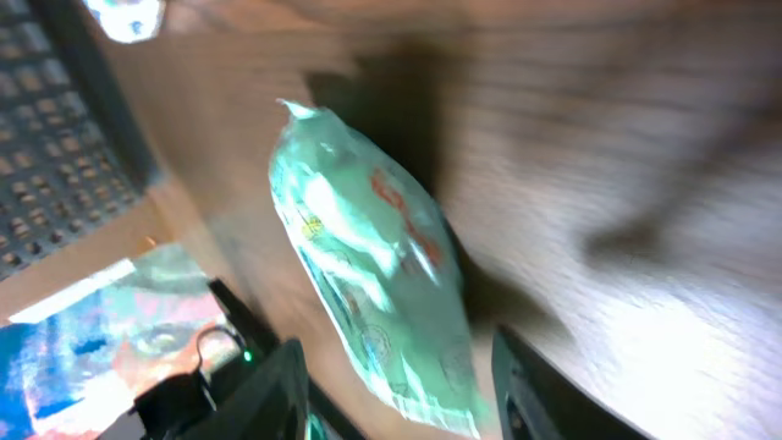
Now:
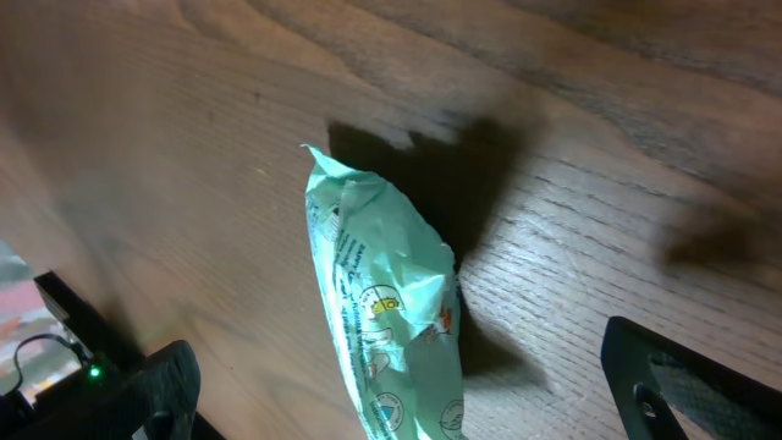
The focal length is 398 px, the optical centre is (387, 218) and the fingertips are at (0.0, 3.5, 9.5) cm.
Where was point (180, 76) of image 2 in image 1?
[220, 77]
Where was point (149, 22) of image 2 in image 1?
[193, 38]
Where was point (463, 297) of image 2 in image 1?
[455, 235]
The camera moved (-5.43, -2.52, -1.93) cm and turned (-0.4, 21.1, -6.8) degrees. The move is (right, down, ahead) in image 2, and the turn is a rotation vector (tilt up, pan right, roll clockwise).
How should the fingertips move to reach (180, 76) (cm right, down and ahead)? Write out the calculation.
Same point in image 1: (220, 77)
Lens distortion: small
Corrected for the turn = (220, 77) rotated by (0.4, -21.1, 6.8) degrees = (30, 2)
Parallax in x = 30 - 180 = -150 px
Pixels from centre = 30 - 387 = -357 px
Depth = (focal length × move right - pixels from centre × move ahead) / parallax = (398 × (-5.43) - (-357) × (-1.93)) / (-150) = (-2161.14 - 689.01) / (-150) = -2850.15 / (-150) = 19.0 cm
Right of the camera = (x - centre x) × depth / focal length = (180 - 387) × 19.0 / 398 = -9.9 cm
Down from the camera = (y - centre y) × depth / focal length = (76 - 218) × 19.0 / 398 = -6.8 cm
Offset = (right, down, depth) - fingertips = (-9.9, -6.8, 19.0) - (0.0, 3.5, 9.5) = (-9.9, -10.3, 9.5) cm
Between the fingers? no
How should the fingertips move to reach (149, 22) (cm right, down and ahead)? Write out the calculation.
Same point in image 1: (193, 38)
Lens distortion: small
Corrected for the turn = (193, 38) rotated by (0.4, -21.1, 6.8) degrees = (-7, -60)
Parallax in x = -7 - 149 = -156 px
Pixels from centre = -7 - 387 = -394 px
Depth = (focal length × move right - pixels from centre × move ahead) / parallax = (398 × (-5.43) - (-394) × (-1.93)) / (-156) = (-2161.14 - 760.42) / (-156) = -2921.56 / (-156) = 18.7 cm
Right of the camera = (x - centre x) × depth / focal length = (149 - 387) × 18.7 / 398 = -11.2 cm
Down from the camera = (y - centre y) × depth / focal length = (22 - 218) × 18.7 / 398 = -9.2 cm
Offset = (right, down, depth) - fingertips = (-11.2, -9.2, 18.7) - (0.0, 3.5, 9.5) = (-11.2, -12.7, 9.2) cm
Between the fingers? no
